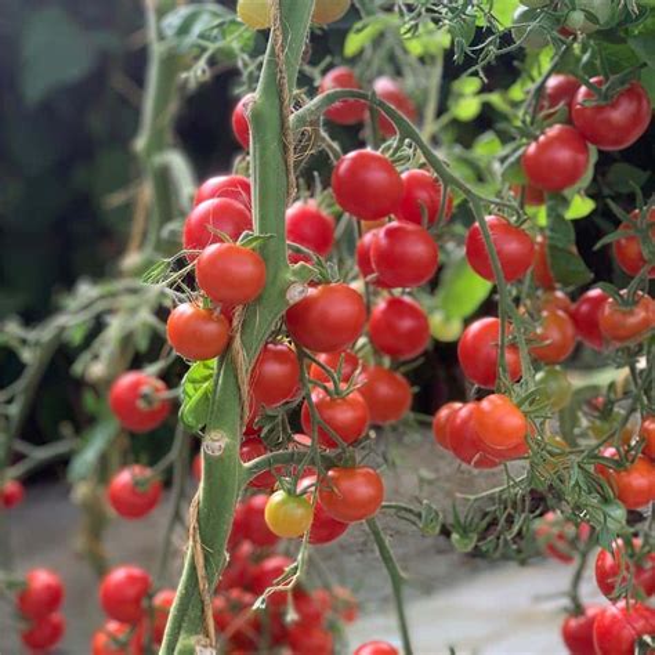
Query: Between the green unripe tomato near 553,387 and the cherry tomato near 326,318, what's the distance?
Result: Approx. 17 cm
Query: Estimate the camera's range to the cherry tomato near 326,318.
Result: Approx. 63 cm
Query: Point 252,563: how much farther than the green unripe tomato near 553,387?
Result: Approx. 19 cm
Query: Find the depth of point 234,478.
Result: Approx. 62 cm
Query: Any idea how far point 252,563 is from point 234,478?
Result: Approx. 34 cm
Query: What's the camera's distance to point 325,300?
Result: Approx. 63 cm
